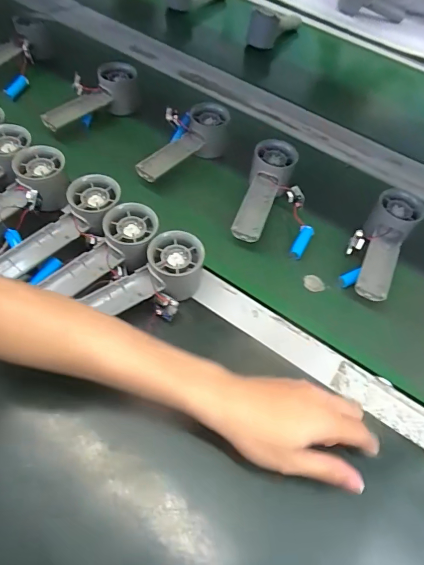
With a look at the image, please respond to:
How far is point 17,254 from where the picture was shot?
417mm

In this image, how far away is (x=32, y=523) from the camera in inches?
12.59

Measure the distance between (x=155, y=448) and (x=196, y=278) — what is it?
182mm

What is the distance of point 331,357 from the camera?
0.411 meters

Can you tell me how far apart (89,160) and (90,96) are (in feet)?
0.307

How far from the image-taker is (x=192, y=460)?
1.187 feet

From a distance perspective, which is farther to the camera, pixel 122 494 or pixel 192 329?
pixel 192 329

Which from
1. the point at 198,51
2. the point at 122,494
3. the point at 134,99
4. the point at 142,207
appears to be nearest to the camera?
the point at 122,494

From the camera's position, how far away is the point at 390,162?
61.8 cm

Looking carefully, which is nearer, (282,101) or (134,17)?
(282,101)

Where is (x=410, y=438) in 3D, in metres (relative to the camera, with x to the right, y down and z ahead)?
(0.189, 0.149, 0.372)

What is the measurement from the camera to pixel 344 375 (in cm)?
40.1

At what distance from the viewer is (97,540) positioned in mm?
325

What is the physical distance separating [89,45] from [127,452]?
69.8 centimetres

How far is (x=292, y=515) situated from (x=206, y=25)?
91.5 cm

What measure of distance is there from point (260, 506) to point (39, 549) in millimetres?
185

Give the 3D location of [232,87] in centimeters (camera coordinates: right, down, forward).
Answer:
(3.6, -34.0, 68.0)

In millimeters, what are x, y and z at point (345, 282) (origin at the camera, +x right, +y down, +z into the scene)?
(157, 0, 460)

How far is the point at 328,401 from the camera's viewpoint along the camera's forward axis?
320 millimetres

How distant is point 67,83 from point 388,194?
0.505 meters

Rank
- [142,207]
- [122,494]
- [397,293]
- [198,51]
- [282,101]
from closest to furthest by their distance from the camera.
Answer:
[122,494] → [142,207] → [397,293] → [282,101] → [198,51]

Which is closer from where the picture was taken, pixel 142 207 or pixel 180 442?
pixel 180 442

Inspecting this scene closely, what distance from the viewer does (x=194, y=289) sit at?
1.438 ft
